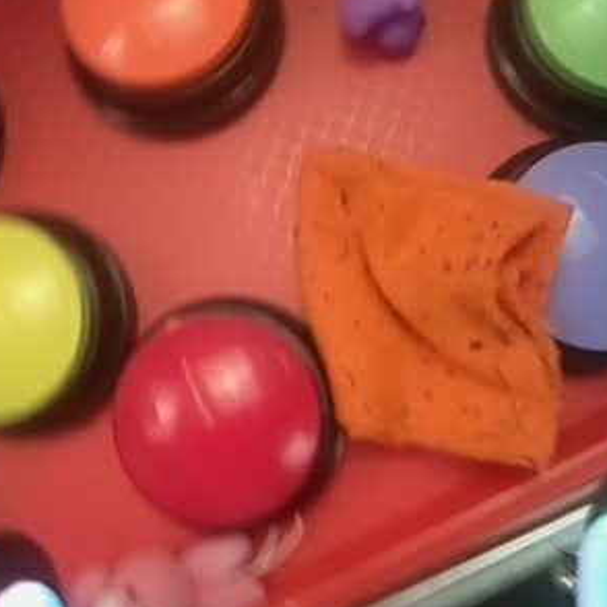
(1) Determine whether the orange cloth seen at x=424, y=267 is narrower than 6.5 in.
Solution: yes
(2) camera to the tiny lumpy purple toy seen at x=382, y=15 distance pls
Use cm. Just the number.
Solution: 24.7
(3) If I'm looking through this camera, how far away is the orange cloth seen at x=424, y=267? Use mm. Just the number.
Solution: 229
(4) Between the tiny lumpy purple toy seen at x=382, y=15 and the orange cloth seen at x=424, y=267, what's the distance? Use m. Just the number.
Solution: 0.097
